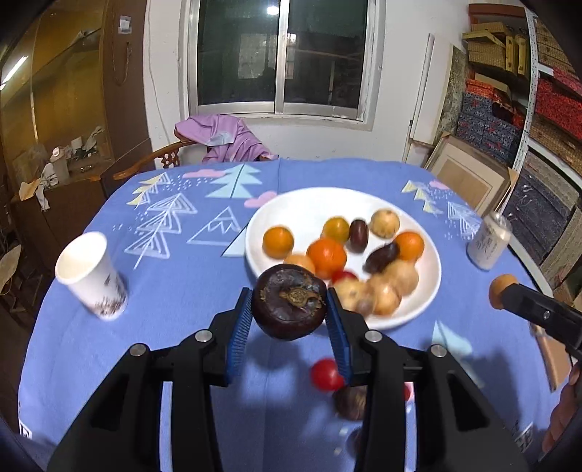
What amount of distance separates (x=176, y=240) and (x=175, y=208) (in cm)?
9.0

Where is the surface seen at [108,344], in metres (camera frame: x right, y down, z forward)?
(-0.197, 0.116, 0.166)

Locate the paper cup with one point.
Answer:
(91, 275)

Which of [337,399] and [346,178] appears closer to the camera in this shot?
[337,399]

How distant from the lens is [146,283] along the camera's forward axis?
239 mm

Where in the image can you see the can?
(489, 241)

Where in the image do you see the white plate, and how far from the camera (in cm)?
(305, 210), 34.9 cm

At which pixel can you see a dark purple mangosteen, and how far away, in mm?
[288,301], 107 mm

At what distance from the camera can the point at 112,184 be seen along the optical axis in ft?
2.45

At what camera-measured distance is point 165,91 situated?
0.93 m

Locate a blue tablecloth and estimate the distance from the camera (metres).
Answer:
(181, 326), 0.203 metres

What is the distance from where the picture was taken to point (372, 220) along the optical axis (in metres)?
0.32

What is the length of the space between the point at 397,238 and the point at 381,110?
1.28 m

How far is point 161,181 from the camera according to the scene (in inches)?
17.16

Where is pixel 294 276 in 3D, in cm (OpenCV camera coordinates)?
(0.3, 2.0, 11.5)

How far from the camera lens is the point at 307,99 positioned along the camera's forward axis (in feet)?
3.94

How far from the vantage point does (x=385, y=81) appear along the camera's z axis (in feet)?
3.33

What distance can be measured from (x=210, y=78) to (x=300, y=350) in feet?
4.86

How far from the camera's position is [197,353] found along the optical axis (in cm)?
6.6

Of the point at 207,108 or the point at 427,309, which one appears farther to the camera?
the point at 207,108

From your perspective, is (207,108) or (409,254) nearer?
(409,254)

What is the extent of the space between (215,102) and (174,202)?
45.22 inches
